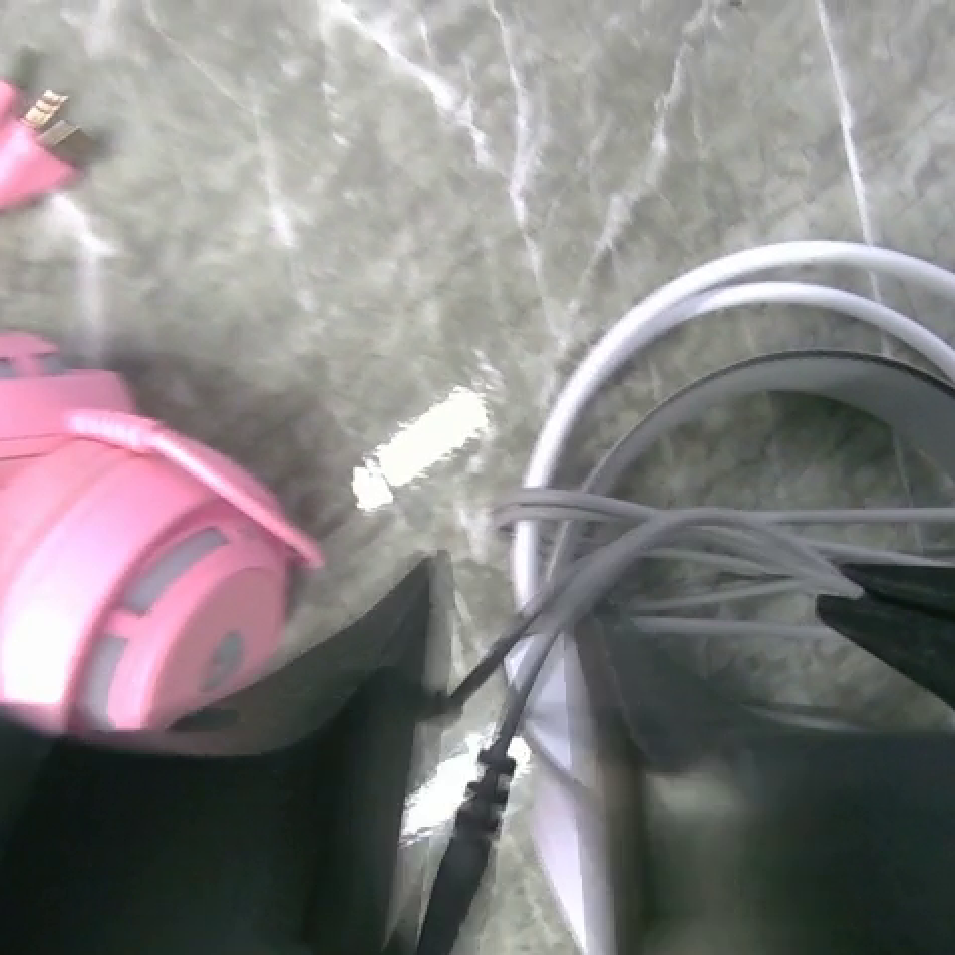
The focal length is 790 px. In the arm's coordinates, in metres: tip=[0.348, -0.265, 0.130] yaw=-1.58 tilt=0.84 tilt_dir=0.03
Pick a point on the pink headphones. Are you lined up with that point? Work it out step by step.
Pink headphones: pixel (107, 592)
Where the gripper would land if lowered straight down: (533, 532)
Offset right in the picture ~ -0.092 m
Offset up in the picture ~ -0.009 m
Picture right, in the arm's axes = (cos(yaw), sin(yaw)) = (cos(-1.58), sin(-1.58)) = (-0.009, -1.000)
Picture up, in the arm's axes = (-sin(yaw), cos(yaw)) = (1.000, -0.009)
Move = offset right * picture right + offset up * picture up = -0.092 * (-0.009, -1.000) + (-0.009) * (1.000, -0.009) = (-0.008, 0.092) m
Target = tip + move = (0.348, -0.265) + (-0.008, 0.092) = (0.340, -0.173) m
Length of the move = sqrt((-0.008)**2 + 0.092**2) = 0.092 m
Lined up (within 0.02 m)? 0.092 >= 0.02, so no
